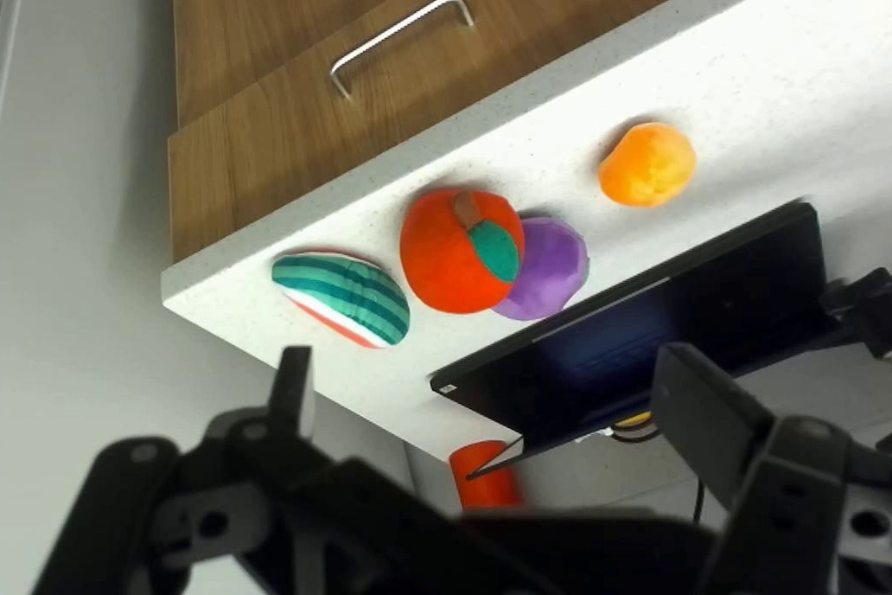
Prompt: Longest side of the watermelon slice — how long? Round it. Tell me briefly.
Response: The length of the watermelon slice is about 11 centimetres.

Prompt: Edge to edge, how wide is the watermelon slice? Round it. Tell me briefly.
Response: From the image, the width of the watermelon slice is estimated at 5 centimetres.

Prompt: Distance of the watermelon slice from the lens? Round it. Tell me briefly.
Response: The depth of the watermelon slice is 43 centimetres.

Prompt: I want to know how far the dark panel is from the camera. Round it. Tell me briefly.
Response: In this image, the depth of the dark panel is roughly 58 centimetres.

